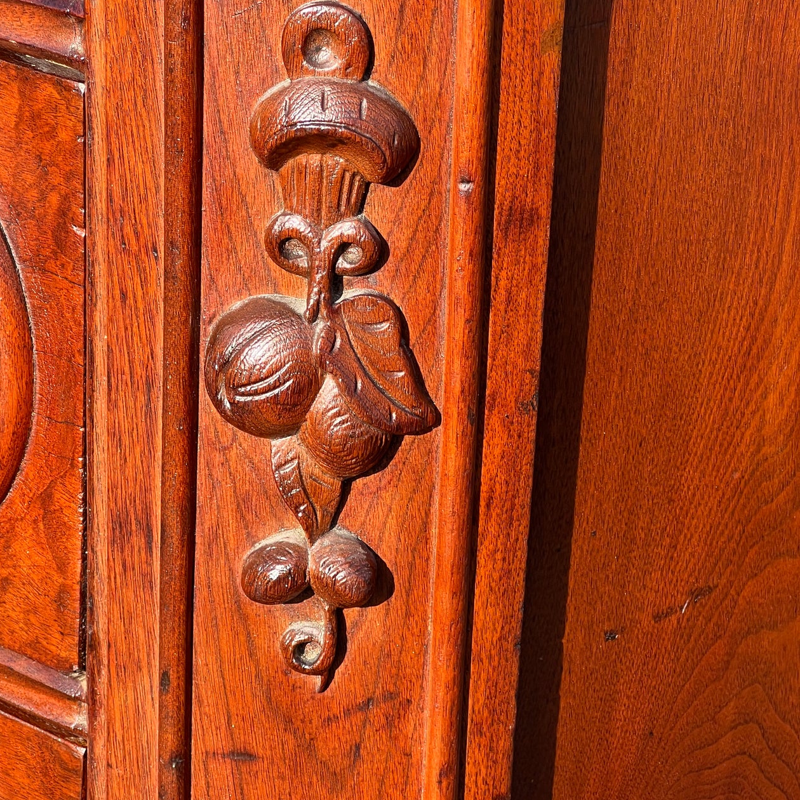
From the image, the width of the carved finial knob at [331, 117] is estimated at 1.6 inches.
The span of the carved leaf at [380, 366] along its longest direction is 1.6 inches.
The breadth of the carved peach at [262, 367] is about 1.2 inches.
Width-wise, the carved leaf at [380, 366] comes in at 0.9 inches.
The carved leaf at [380, 366] has a depth from the camera of 21.0 inches.
